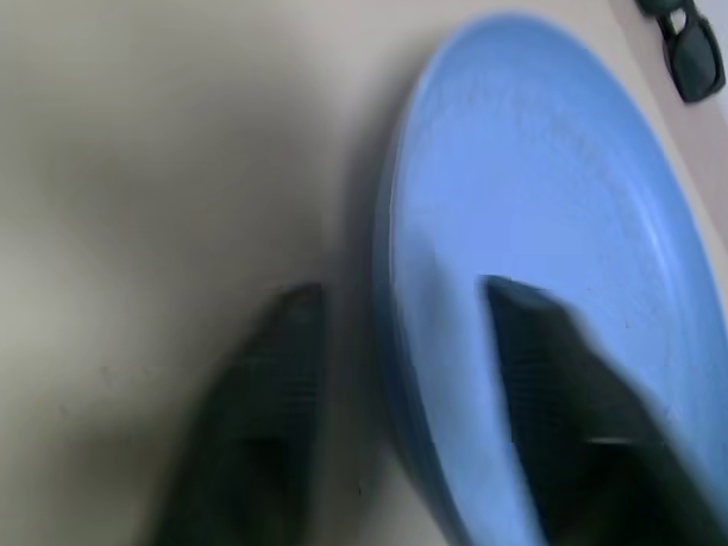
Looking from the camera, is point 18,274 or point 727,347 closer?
point 18,274

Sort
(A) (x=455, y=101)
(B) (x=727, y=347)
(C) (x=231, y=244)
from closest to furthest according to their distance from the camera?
(C) (x=231, y=244) → (A) (x=455, y=101) → (B) (x=727, y=347)

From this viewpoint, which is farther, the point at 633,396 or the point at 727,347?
the point at 727,347

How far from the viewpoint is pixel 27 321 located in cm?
7.6

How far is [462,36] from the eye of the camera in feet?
0.458

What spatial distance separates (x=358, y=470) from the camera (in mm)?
94

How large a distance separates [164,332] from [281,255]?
0.032 m

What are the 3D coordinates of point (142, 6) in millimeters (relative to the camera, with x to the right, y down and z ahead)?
(-50, -60, 103)

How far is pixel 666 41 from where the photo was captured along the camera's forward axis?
388mm

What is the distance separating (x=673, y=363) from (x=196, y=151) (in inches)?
8.36

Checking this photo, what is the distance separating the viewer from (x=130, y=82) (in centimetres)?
9.7

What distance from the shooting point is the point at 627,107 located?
0.202 metres

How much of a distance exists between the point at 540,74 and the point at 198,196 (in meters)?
0.138

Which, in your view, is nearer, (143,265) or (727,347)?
(143,265)

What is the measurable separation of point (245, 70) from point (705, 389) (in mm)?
224

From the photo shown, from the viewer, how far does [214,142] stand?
0.349ft

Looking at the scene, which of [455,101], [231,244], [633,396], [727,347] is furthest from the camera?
[727,347]

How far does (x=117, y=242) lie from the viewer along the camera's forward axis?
88 mm

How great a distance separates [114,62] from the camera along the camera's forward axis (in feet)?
0.316

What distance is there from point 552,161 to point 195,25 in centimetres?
13.4

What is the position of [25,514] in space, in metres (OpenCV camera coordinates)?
(-0.052, 0.037, 0.071)

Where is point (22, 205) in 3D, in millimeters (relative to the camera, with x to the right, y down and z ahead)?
(-60, -12, 80)

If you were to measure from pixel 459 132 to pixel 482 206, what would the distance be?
0.024m
